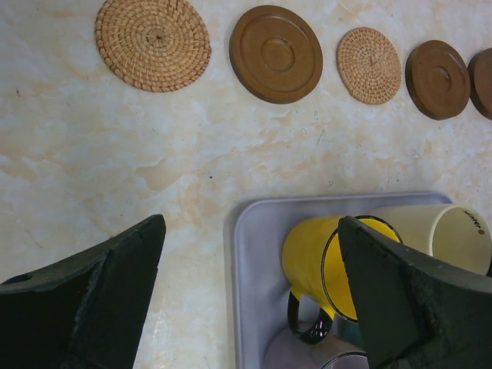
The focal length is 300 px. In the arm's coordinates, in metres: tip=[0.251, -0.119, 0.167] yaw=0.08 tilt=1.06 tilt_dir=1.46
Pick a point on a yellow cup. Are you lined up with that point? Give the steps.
Yellow cup: pixel (315, 257)
Where the gripper would land if it went straight down: (202, 227)
Offset right in the image: about 0.083 m
Offset up in the image: about -0.026 m
Image right, in the arm's axes = (cos(yaw), sin(yaw)) = (cos(0.08), sin(0.08)) = (0.997, 0.080)
Image up, in the arm's axes = (-sin(yaw), cos(yaw)) = (-0.080, 0.997)
Move = offset right * image right + offset up * image up = 0.083 * (0.997, 0.080) + (-0.026) * (-0.080, 0.997) = (0.085, -0.019) m
New position = tip + move = (0.251, -0.119) + (0.085, -0.019) = (0.336, -0.138) m
Distance to move = sqrt(0.085^2 + (-0.019)^2) = 0.087 m
Lined up (within 0.02 m)? 0.087 >= 0.02, so no
